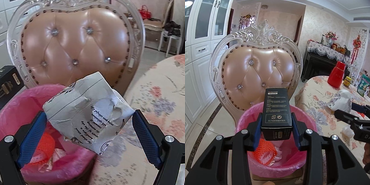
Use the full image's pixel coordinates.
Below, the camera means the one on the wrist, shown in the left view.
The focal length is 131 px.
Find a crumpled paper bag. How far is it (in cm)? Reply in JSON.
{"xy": [86, 111], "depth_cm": 10.2}
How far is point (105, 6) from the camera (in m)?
0.44
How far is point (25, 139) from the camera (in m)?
0.07
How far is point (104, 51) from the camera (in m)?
0.47
